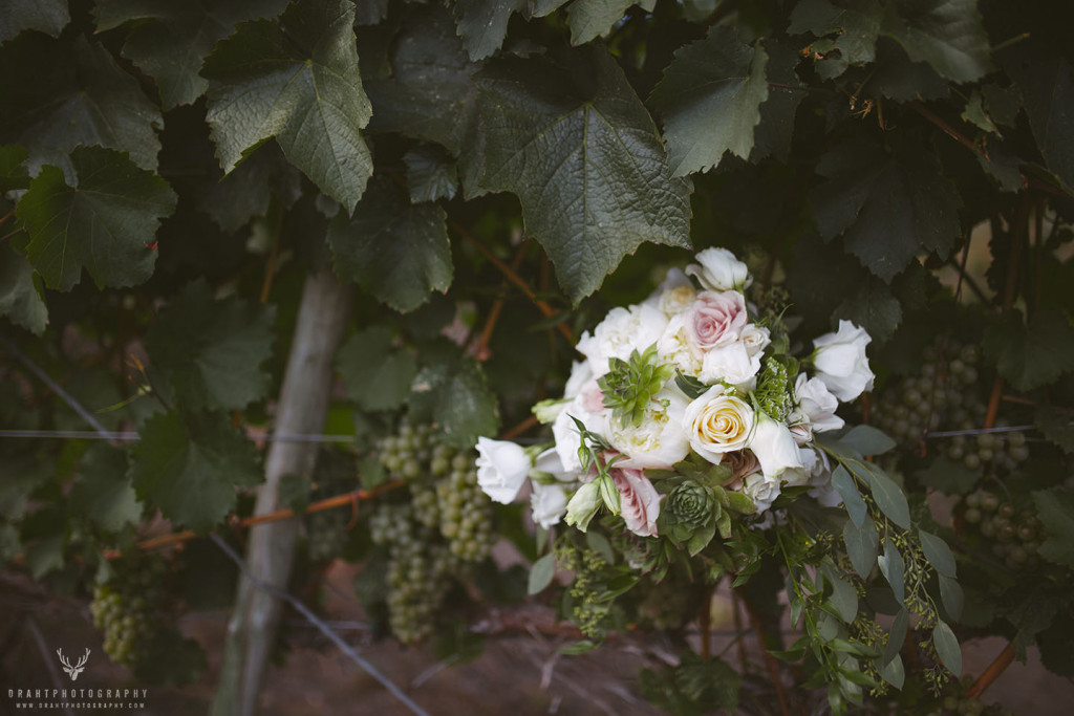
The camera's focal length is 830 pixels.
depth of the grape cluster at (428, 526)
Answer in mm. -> ~863 mm.
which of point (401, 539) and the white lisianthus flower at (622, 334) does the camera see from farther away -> Point (401, 539).
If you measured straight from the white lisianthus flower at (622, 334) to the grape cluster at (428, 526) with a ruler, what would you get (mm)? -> ~347 mm.
